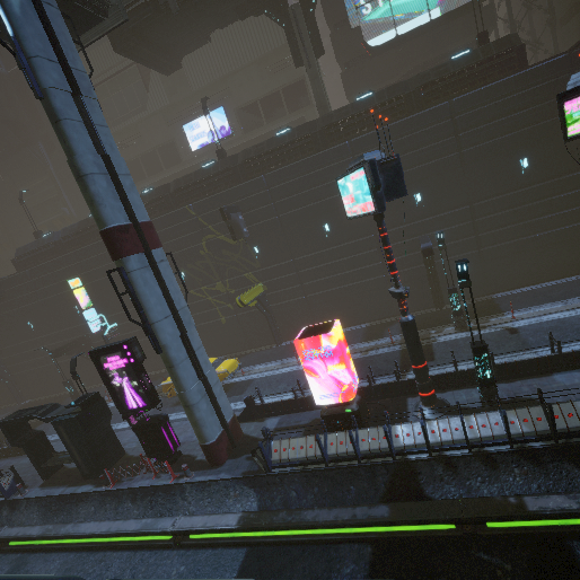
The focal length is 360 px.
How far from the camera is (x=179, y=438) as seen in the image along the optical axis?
18491 millimetres

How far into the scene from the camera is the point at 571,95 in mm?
9204

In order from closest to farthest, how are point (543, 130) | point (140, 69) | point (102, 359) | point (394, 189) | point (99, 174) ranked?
point (394, 189), point (99, 174), point (102, 359), point (543, 130), point (140, 69)

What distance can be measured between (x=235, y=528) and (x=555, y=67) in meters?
26.3

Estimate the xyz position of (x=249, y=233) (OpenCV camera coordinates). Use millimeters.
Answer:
(-2803, -3993, 26504)

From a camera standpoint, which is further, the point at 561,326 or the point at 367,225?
the point at 367,225

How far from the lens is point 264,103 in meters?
38.8

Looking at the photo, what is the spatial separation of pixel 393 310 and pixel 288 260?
839 cm

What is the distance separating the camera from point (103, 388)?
32.9 metres

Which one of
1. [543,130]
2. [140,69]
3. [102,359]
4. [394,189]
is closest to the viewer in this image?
[394,189]

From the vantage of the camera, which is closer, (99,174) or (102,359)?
(99,174)

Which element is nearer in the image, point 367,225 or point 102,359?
point 102,359

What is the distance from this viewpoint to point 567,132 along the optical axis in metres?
9.48

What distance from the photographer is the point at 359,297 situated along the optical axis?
25.6 metres

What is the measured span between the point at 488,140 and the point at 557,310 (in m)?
10.5

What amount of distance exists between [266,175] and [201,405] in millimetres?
16378

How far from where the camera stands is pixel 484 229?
2197 centimetres

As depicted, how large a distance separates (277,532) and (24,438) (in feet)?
50.8

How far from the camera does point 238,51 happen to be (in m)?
38.1

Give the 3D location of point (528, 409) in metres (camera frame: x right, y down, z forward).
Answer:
(7.48, 3.74, 10.66)

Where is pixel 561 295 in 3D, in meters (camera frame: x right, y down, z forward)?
(15.09, 0.32, 19.27)

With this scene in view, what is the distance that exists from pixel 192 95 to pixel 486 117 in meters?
31.0

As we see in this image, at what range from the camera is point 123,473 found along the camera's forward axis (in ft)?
55.8
